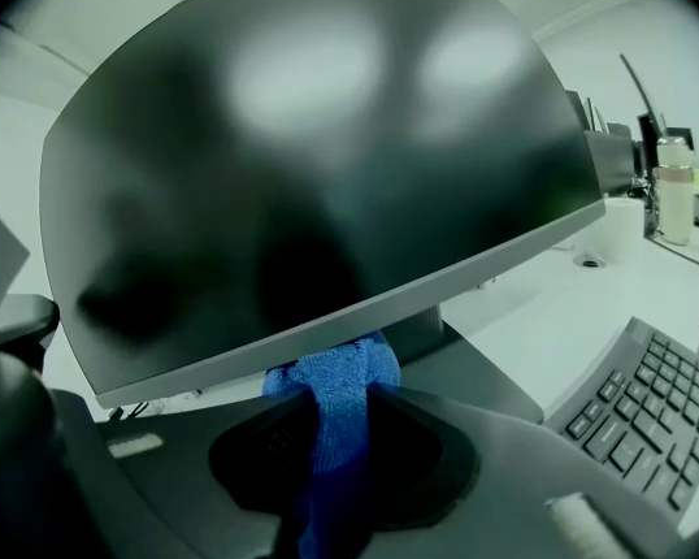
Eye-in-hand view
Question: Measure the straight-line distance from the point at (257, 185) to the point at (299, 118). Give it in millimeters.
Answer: They're about 40mm apart.

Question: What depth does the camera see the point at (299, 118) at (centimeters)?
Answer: I'd estimate 8.2cm.

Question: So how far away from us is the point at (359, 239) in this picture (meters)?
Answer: About 0.095m from the camera.

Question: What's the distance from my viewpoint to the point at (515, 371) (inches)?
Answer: About 7.0in from the camera.

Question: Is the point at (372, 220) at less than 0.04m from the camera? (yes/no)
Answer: no

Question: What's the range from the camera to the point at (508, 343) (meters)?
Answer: I'd say 0.208m.

